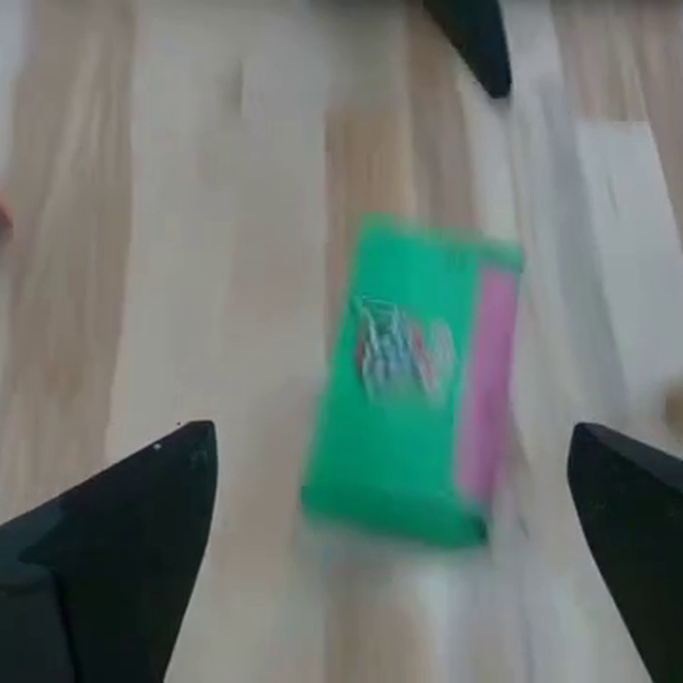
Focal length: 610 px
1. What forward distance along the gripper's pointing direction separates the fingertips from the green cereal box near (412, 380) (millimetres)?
40 mm forward.
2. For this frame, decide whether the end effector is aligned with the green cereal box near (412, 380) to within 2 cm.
yes
